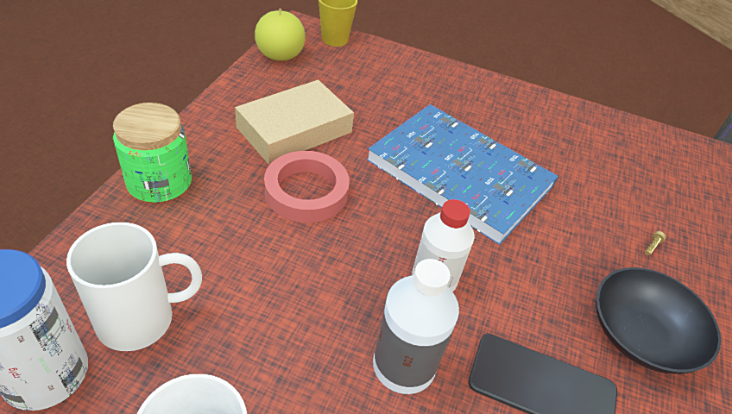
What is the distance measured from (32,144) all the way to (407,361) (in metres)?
1.966

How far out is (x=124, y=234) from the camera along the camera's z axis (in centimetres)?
57.7

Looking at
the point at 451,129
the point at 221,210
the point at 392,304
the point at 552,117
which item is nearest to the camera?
the point at 392,304

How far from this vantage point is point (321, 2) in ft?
3.207

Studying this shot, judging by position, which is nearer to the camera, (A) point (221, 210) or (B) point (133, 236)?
(B) point (133, 236)

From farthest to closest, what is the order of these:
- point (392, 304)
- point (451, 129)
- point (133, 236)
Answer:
point (451, 129) → point (133, 236) → point (392, 304)

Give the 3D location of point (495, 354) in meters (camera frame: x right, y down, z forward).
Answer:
(0.139, 0.159, 0.628)

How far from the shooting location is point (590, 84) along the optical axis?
270.3 centimetres

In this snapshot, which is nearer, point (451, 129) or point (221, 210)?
point (221, 210)

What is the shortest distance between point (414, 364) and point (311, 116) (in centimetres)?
41.1

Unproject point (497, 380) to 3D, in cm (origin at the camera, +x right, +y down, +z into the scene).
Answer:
(13.7, 18.0, 60.7)

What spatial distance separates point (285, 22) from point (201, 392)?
2.025 ft

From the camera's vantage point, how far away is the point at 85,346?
1.950 ft

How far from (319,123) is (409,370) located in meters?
0.391

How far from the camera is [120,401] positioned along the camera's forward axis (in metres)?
0.559

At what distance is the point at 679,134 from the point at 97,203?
88.2cm

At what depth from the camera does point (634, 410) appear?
60.8cm

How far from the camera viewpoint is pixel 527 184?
0.802m

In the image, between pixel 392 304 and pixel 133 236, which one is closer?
pixel 392 304

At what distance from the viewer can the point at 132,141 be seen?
663 mm

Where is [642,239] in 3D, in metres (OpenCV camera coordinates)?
(0.370, 0.043, 0.782)

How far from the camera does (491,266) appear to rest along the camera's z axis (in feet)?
2.371

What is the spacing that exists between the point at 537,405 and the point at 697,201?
1.474 feet
